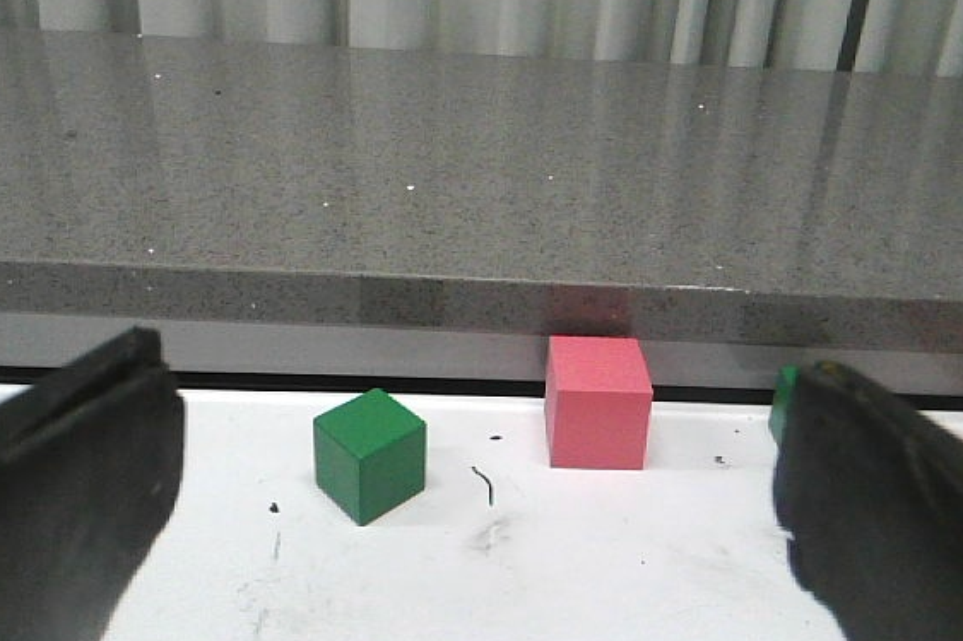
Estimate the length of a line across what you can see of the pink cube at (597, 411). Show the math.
Actual size ≈ 8.1 cm
Opposite edges: (596, 468), (600, 340)
Size in pixels = √((600 − 596)² + (468 − 340)²) = 128 px
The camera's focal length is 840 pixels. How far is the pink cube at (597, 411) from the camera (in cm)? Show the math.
Depth = focal length × actual size / size in pixels = 840 × 8.1 / 128 = 53.2 cm
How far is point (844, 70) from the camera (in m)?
1.13
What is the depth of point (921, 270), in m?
0.60
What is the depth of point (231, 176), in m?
0.69
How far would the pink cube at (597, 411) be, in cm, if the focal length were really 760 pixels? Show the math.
Depth = focal length × actual size / size in pixels = 760 × 8.1 / 128 = 48.1 cm
